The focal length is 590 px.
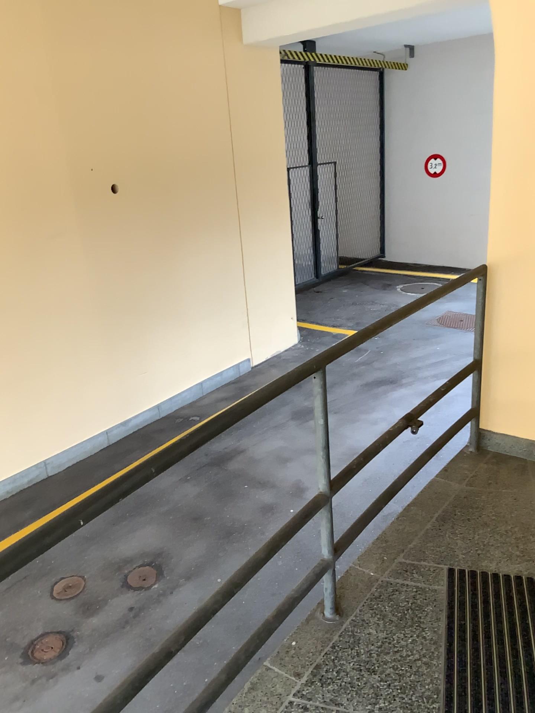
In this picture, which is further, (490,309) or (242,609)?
(242,609)

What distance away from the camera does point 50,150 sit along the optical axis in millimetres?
4477

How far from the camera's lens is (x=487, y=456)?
294 centimetres

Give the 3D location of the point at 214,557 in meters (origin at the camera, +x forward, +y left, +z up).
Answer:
(3.76, 0.33, -1.32)

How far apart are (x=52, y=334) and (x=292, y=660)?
356cm

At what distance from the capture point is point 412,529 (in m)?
2.43

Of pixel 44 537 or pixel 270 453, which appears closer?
pixel 44 537

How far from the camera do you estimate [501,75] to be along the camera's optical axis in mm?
2449

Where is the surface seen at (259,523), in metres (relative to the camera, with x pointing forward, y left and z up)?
(3.98, 0.05, -1.18)

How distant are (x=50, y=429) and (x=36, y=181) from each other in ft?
6.44

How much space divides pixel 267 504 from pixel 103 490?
10.5 ft

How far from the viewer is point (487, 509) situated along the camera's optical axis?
2.51 m

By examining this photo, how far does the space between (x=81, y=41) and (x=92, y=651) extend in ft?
13.6

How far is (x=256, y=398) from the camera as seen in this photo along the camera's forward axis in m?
1.65

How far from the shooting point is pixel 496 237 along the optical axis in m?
2.64

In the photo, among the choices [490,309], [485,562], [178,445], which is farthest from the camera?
[490,309]

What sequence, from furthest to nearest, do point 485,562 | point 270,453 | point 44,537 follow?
point 270,453, point 485,562, point 44,537

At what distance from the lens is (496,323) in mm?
2740

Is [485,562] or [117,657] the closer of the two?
[485,562]

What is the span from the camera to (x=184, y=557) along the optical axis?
3791mm

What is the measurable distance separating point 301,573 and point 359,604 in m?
1.10

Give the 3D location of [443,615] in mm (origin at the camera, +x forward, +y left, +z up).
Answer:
(1970, -588, -887)

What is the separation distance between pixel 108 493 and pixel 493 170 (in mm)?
2196
